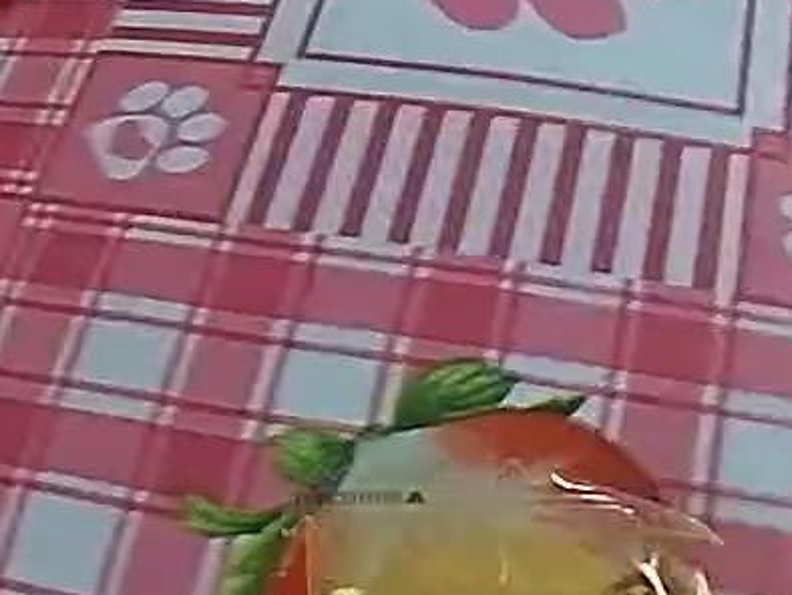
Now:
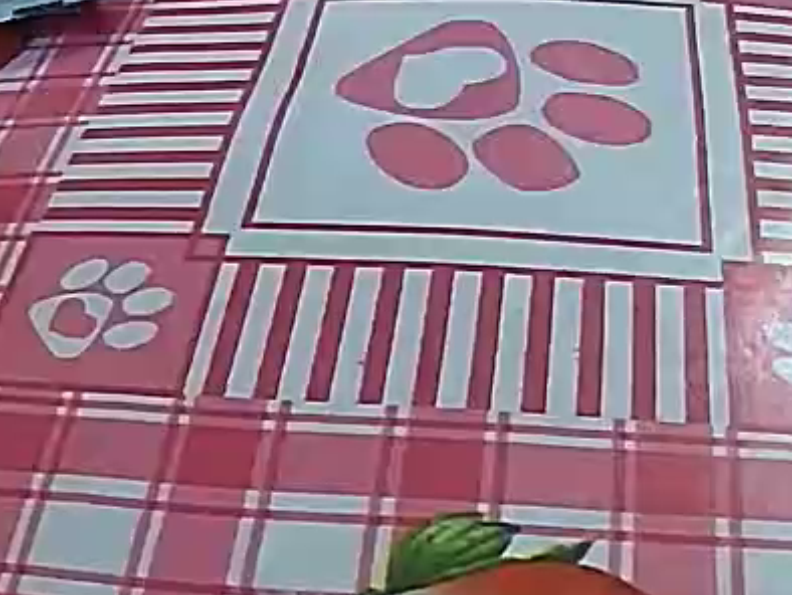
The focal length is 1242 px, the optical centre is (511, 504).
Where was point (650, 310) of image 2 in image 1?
[675, 171]
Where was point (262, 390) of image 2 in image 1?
[299, 223]
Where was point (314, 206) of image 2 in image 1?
[367, 39]
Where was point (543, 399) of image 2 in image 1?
[560, 252]
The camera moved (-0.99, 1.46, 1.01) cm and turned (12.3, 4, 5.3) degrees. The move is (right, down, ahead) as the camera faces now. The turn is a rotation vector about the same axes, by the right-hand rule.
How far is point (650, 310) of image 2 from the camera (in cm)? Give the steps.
In image 1: (675, 171)
Lens distortion: too large to triangulate
Depth ≈ 15.7 cm
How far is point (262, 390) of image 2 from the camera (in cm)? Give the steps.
In image 1: (299, 223)
Lens distortion: too large to triangulate
Depth ≈ 14.9 cm
